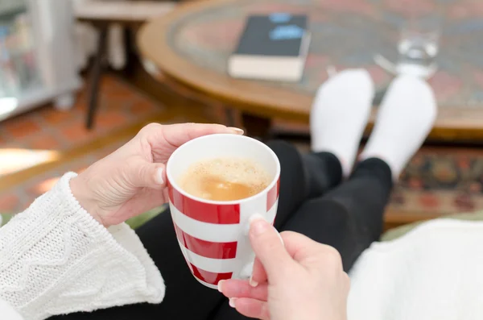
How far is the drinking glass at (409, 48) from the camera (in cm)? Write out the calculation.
Edge pixels: (374, 55), (437, 55)
Real size: about 15.8 cm
Size in the image = 437 - 374 = 63 px
Focal length: about 470 px
Distance = focal length * real size / size in the image = 470 * 15.8 / 63 = 117.9 cm
